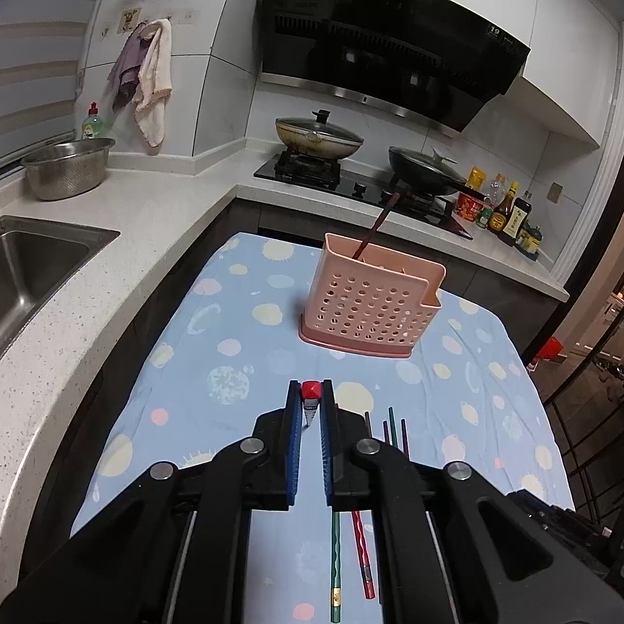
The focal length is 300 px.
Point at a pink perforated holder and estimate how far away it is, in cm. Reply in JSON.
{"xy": [375, 304], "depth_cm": 37.9}
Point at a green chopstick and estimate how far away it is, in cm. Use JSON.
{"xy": [334, 516], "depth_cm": 24.1}
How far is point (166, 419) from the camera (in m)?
0.273
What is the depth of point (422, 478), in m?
0.064
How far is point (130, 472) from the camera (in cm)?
21.7
